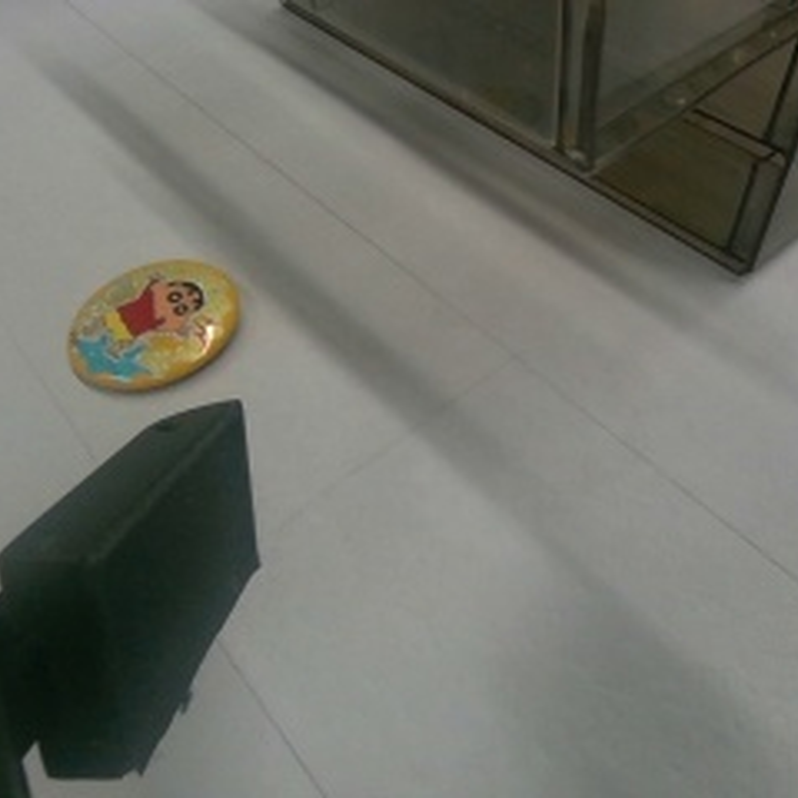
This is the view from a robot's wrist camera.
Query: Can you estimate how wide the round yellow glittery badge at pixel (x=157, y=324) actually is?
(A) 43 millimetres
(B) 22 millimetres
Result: A
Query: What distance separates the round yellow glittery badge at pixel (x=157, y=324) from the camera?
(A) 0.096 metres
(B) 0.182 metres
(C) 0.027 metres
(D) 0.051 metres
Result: B
